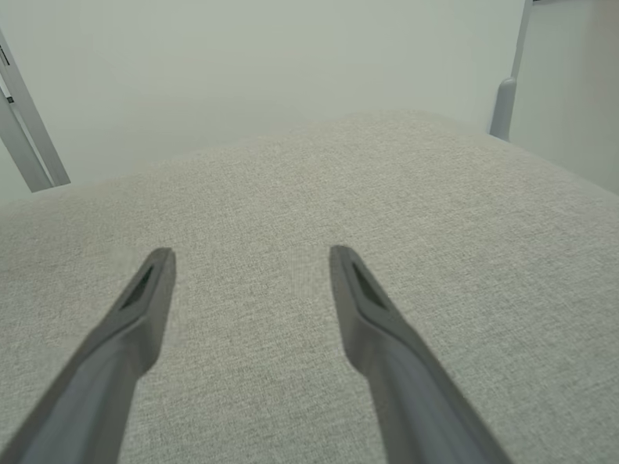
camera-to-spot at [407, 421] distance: 6.7 cm
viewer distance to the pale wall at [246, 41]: 65.8 cm
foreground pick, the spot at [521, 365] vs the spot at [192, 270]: the spot at [521, 365]
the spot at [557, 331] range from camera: 21.9 cm
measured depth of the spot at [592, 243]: 27.2 cm
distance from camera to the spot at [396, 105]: 83.9 cm
